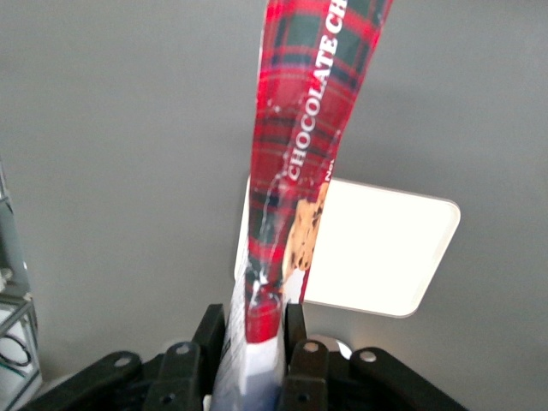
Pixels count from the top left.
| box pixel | (291, 163) |
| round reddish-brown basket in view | false |
